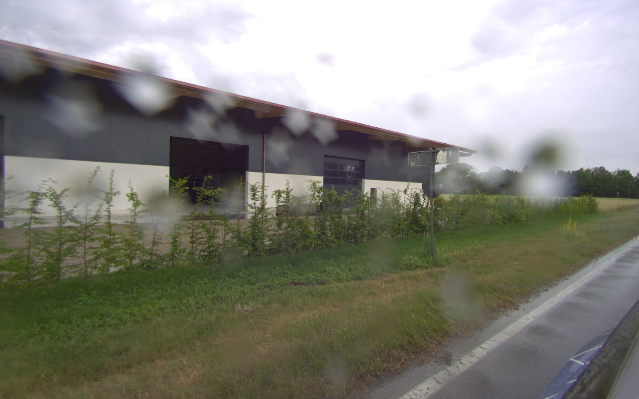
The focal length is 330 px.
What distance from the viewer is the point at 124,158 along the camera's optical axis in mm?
20379

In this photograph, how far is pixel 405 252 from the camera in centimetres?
951

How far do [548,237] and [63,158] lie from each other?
2388 centimetres

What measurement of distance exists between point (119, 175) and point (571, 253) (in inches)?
867

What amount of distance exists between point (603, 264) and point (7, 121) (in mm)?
24577

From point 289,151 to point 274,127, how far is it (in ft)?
8.08

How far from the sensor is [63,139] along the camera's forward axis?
1839cm

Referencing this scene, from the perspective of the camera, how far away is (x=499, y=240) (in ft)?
40.9

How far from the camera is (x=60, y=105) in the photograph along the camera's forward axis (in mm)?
18254

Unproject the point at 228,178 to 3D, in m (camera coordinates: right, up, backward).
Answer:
(-12.61, 2.41, -48.18)

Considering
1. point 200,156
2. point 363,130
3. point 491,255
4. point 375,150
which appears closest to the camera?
point 491,255

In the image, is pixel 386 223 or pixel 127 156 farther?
pixel 127 156

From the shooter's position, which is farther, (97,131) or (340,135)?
(340,135)

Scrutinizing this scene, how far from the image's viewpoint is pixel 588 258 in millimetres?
7749

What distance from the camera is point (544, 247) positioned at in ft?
30.6

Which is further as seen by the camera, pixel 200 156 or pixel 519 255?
pixel 200 156

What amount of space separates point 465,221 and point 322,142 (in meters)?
18.2

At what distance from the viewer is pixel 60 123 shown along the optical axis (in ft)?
59.9

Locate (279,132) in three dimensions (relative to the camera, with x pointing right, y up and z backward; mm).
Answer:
(-2976, 5107, -27793)

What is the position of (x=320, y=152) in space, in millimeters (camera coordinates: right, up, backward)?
(536, 3890, -30902)

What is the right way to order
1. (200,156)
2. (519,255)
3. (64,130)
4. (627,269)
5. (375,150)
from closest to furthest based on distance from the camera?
1. (627,269)
2. (519,255)
3. (64,130)
4. (375,150)
5. (200,156)

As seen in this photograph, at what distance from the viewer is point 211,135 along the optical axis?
943 inches

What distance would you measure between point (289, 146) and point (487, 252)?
21.1 meters
